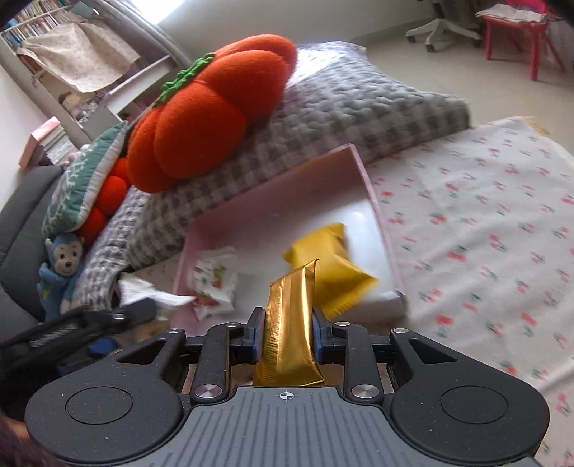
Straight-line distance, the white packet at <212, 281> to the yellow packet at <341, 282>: 6 in.
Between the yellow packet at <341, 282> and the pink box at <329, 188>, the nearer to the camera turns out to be the yellow packet.
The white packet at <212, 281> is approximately 2 in in width.
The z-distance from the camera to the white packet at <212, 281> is 11 in.
